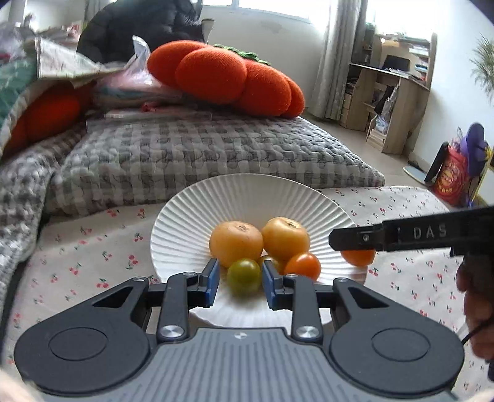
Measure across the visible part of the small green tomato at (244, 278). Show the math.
True size ≈ 3.3 cm
Edge pixels: (244, 258), (244, 297)
Apparent size = 297 − 258 = 39 px
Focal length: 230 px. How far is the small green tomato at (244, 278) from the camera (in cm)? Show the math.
Depth = focal length × true size ÷ apparent size = 230 × 3.3 ÷ 39 = 19.5 cm
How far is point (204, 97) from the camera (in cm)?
37.2
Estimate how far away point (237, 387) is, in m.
0.042
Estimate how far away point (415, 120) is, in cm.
148.7
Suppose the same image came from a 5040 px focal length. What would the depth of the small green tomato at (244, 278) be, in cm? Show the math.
Depth = focal length × true size ÷ apparent size = 5040 × 3.3 ÷ 39 = 426.5 cm
